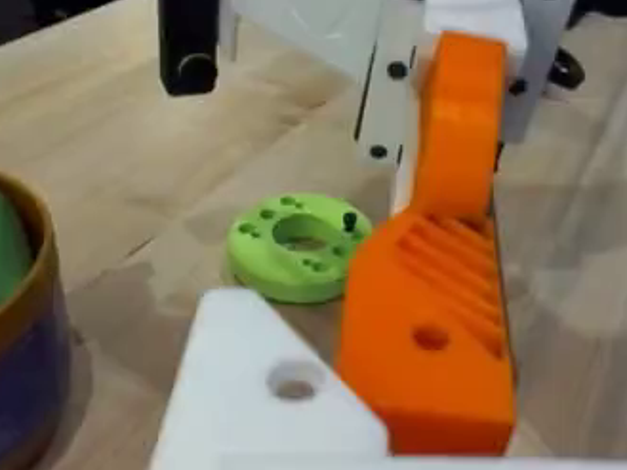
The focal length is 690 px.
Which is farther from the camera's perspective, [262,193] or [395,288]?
[262,193]

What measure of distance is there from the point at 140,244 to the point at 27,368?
171 mm

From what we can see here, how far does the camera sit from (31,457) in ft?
1.047

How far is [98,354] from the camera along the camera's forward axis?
379 mm

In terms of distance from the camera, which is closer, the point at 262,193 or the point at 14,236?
the point at 14,236

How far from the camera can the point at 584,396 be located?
0.353 m

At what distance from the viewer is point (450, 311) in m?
0.160

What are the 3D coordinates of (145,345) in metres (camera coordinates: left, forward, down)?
(0.088, 0.383, 0.059)

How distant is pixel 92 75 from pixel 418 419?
1.884 ft

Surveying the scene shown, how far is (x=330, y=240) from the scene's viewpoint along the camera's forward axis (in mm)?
434

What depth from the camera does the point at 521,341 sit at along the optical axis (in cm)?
38.3

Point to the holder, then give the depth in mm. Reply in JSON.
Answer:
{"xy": [263, 406], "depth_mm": 124}

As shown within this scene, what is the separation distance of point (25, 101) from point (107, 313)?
0.908 feet

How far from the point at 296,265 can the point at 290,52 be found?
350 mm

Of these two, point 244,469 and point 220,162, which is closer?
point 244,469

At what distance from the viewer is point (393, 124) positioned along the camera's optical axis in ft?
0.925

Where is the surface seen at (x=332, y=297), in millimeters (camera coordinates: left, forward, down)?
(-12, 403, 36)

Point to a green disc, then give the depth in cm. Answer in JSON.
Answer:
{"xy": [296, 240], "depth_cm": 44.5}

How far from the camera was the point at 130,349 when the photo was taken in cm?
38.1
